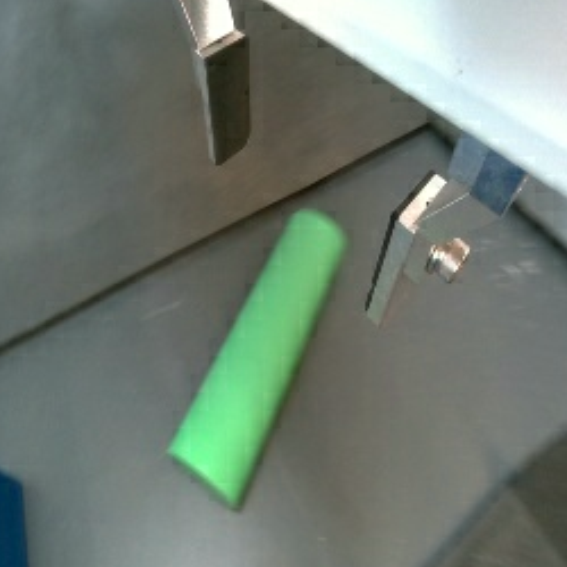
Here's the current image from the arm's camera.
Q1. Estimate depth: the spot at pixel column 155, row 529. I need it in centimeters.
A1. 18.4 cm

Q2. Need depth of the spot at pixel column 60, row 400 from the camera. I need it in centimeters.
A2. 21.5 cm

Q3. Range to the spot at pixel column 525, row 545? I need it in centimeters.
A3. 18.0 cm

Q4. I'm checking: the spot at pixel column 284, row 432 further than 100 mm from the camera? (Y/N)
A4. Y

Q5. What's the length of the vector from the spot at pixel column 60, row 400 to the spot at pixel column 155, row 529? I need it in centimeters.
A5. 8.9 cm

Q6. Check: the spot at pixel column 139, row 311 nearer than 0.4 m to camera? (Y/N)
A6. Y

